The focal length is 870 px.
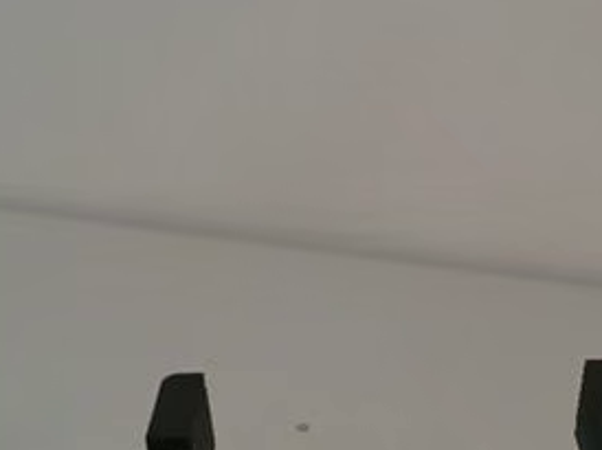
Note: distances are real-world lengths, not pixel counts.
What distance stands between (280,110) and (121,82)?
90 millimetres

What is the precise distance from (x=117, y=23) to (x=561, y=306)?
0.27m

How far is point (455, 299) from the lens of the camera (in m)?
0.44

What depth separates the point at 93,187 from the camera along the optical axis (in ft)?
1.72

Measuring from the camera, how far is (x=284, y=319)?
0.42m

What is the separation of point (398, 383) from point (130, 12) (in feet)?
0.78

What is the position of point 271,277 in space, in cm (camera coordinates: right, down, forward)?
(-1.5, 2.8, 45.8)

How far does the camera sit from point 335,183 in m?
0.48

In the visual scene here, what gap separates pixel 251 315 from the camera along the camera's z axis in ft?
1.41

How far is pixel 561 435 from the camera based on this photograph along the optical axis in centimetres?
35.3

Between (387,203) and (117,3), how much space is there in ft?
0.57

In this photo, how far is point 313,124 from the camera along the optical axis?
0.46 metres

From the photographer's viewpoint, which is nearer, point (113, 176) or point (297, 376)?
point (297, 376)

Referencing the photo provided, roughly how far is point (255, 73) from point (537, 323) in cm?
19.3

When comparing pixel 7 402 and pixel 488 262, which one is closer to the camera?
pixel 7 402

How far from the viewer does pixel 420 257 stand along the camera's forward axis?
0.48 meters

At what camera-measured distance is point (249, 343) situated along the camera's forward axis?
1.336 ft

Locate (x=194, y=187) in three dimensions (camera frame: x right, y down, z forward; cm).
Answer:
(-6.0, -2.1, 50.3)

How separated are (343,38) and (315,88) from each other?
3.2cm

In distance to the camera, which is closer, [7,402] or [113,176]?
[7,402]

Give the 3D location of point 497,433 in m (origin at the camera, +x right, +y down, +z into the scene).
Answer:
(0.083, 0.088, 0.354)
